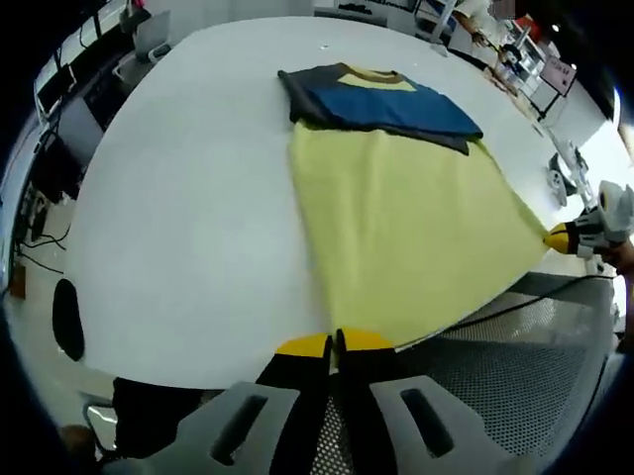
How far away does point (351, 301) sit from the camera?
0.161m

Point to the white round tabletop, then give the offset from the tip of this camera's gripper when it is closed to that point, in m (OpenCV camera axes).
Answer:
[189,218], offset (-0.120, -0.068, 0.043)

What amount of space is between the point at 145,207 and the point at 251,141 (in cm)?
14.0

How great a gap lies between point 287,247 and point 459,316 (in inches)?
7.08

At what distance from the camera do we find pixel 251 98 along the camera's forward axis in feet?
0.775

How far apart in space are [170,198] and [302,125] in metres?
0.164

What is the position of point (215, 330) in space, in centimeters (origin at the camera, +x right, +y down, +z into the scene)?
(-8.4, 7.3, 13.9)

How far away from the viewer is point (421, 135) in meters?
0.243

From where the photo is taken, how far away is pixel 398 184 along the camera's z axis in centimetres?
20.7

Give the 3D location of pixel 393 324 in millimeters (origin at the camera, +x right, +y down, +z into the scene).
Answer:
(60, 72, 158)

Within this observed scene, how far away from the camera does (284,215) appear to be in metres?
0.180

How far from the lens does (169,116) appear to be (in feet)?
0.699

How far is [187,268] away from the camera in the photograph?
152 millimetres

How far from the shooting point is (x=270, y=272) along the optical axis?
0.530 feet

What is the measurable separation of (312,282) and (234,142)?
0.568 ft

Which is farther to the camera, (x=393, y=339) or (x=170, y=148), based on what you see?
(x=170, y=148)

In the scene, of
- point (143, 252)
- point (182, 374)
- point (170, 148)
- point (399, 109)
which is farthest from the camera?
point (399, 109)

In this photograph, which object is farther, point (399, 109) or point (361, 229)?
point (399, 109)
